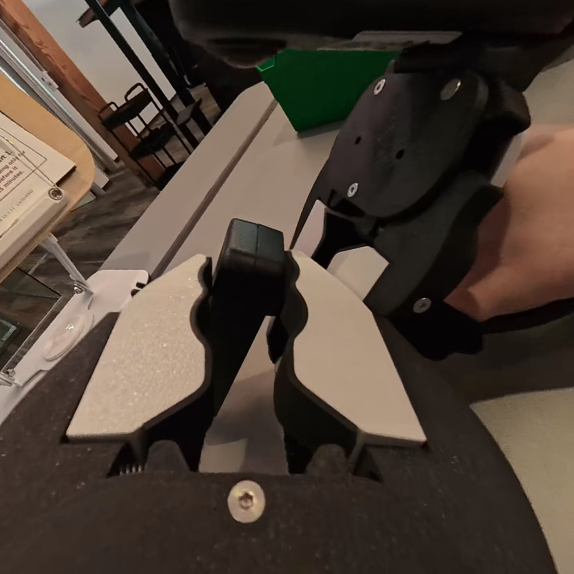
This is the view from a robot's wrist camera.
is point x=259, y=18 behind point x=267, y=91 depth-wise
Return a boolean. False
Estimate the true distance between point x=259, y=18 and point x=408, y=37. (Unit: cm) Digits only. 4.3
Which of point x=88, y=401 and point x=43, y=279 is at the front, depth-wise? point x=88, y=401
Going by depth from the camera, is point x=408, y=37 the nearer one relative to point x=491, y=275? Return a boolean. True
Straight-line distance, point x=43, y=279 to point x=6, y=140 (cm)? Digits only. 330.4
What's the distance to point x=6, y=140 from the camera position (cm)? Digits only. 25.4
